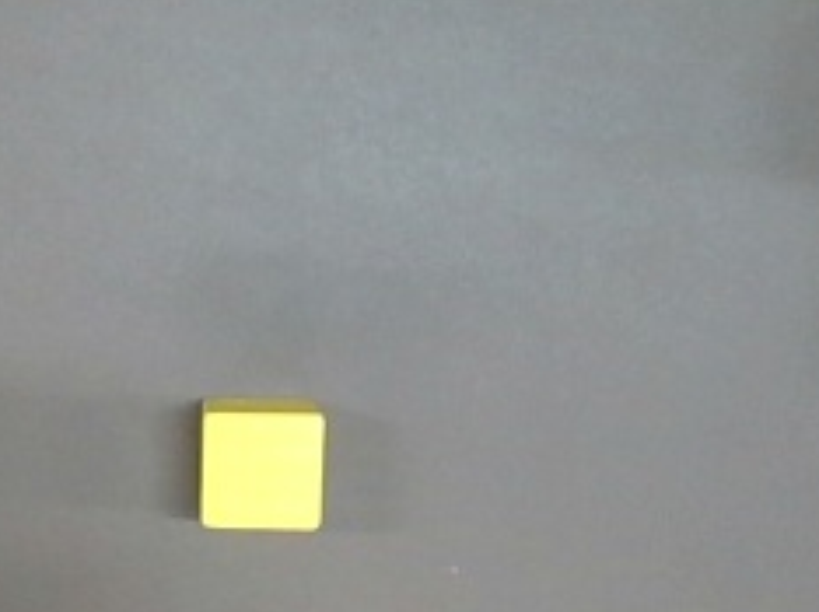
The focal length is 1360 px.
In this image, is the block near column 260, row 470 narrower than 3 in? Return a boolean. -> true
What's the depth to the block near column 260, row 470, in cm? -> The range from the camera to the block near column 260, row 470 is 56.7 cm.
